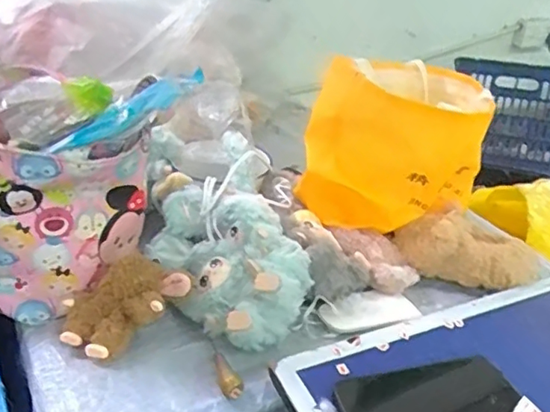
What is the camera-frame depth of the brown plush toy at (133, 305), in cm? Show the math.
Edges: (85, 355), (182, 270)
Real size parallel to the image plane ≈ 13.6 cm
Size in the image = sqrt((182 - 85)^2 + (355 - 270)^2) = 129 px
Focal length ≈ 570 px
Distance from the camera = focal length * real size / size in the image = 570 * 13.6 / 129 = 60.1 cm
